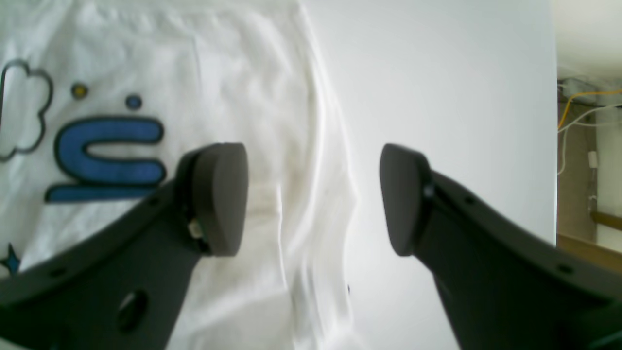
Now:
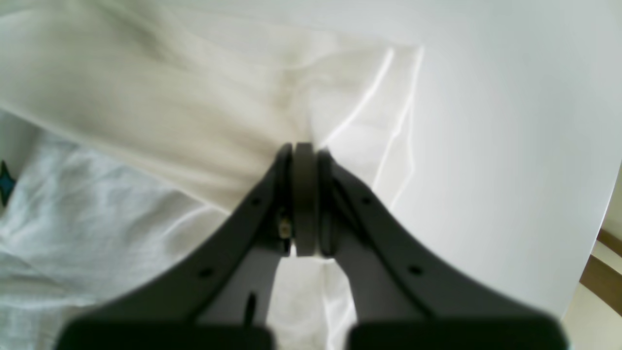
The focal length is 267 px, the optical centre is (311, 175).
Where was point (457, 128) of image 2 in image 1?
[372, 150]
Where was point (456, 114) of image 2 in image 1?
[367, 139]
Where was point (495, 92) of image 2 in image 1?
[396, 114]
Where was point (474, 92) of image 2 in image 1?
[378, 119]
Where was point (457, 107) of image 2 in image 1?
[366, 133]
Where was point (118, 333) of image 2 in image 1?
on the gripper
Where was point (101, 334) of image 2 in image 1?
on the gripper
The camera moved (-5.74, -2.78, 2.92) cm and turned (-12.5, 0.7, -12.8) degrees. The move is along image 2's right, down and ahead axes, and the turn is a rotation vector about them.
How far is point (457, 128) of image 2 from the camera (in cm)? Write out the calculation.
Same point in image 1: (372, 150)
Lens distortion: small
With the camera's turn undone = (372, 150) rotated by (12.5, -0.7, 12.8) degrees = (382, 104)
Disparity in x = 382 - 457 = -75 px
Pixels from centre = 382 - 311 = 71 px
Depth = (focal length * move right - pixels from centre * move ahead) / disparity = (267 * (-5.74) - 71 * 2.92) / (-75) = (-1532.58 - 207.32) / (-75) = -1739.9 / (-75) = 23.2 cm
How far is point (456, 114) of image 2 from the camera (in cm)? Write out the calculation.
Same point in image 1: (367, 139)
Lens distortion: small
With the camera's turn undone = (367, 139) rotated by (12.5, -0.7, 12.8) degrees = (380, 92)
Disparity in x = 380 - 456 = -76 px
Pixels from centre = 380 - 311 = 69 px
Depth = (focal length * move right - pixels from centre * move ahead) / disparity = (267 * (-5.74) - 69 * 2.92) / (-76) = (-1532.58 - 201.48) / (-76) = -1734.06 / (-76) = 22.8 cm
